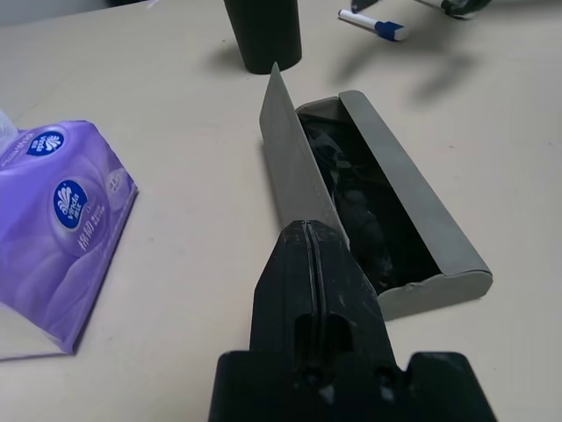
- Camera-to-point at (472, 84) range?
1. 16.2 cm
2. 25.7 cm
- 2
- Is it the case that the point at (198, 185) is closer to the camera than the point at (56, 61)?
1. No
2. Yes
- 2
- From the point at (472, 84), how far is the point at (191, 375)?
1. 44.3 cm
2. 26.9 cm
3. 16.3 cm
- 2
